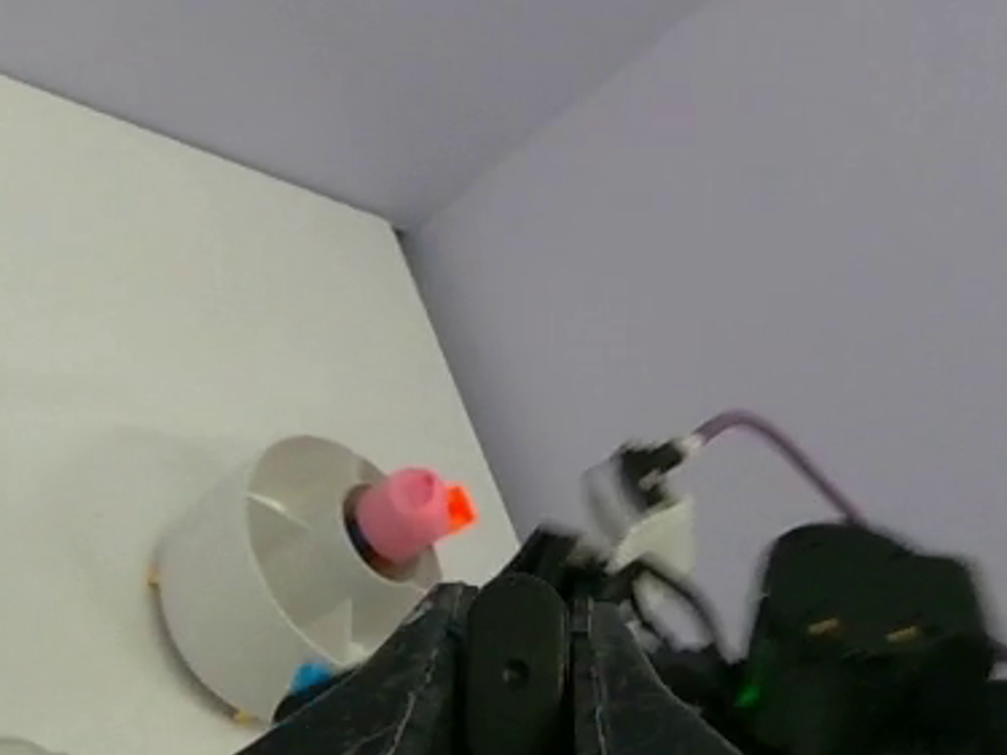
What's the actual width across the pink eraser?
5.1 centimeters.
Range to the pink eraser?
54.2 centimeters.
